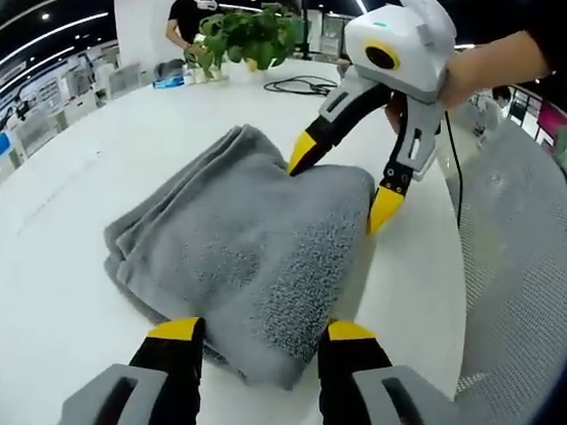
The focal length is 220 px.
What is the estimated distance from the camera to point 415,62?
0.102m

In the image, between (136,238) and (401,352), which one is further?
(136,238)

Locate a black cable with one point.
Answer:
[297,82]

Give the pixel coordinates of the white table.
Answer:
(60, 178)

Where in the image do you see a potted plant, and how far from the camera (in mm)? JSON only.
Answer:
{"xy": [240, 36], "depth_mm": 476}

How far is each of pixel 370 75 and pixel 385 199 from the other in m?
0.109

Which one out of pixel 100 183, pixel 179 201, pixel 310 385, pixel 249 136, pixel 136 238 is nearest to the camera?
pixel 310 385

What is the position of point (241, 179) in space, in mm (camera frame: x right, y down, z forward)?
(-37, -30, 192)

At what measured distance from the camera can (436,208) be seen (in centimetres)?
23.2

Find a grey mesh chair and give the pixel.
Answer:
[532, 281]

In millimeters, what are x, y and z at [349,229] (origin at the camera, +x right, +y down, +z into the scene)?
(46, 11, 145)

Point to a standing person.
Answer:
[190,13]

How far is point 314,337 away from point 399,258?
123 millimetres

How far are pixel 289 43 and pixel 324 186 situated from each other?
0.580 meters

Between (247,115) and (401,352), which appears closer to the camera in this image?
(401,352)

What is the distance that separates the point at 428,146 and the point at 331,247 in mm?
114

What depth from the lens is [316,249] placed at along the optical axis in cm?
13.1

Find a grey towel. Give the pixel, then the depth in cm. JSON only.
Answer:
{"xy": [236, 238], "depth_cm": 14.7}

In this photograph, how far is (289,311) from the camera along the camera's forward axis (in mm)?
103

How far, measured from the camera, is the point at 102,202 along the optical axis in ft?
0.677

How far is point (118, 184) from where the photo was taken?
23.2 centimetres

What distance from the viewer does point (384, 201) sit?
0.519ft

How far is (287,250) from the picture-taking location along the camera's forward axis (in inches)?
5.25
